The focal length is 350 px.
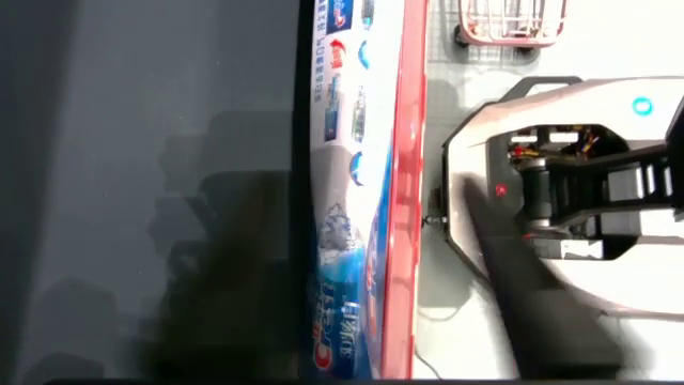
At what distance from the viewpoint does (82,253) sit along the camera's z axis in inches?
5.68

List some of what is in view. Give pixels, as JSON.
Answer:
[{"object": "red wire cart", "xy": [512, 19]}]

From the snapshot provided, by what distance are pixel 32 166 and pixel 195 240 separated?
76 millimetres

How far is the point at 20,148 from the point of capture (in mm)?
149

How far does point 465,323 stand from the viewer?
91.4 cm

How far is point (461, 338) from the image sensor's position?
0.912 meters

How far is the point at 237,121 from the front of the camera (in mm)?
152

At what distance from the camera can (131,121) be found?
0.150 metres

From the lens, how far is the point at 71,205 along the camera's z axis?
14.6cm

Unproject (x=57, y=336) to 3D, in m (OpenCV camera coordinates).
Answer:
(-0.112, 0.055, 0.140)

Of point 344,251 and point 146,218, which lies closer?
point 344,251

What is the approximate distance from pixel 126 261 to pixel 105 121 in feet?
0.199

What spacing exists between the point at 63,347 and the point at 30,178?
0.071 meters

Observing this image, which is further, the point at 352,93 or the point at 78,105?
the point at 78,105

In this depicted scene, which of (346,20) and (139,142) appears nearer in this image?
(346,20)

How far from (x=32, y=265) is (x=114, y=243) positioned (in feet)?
0.109

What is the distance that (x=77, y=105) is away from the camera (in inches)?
5.92

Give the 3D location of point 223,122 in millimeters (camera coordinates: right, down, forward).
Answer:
(-50, -33, 152)
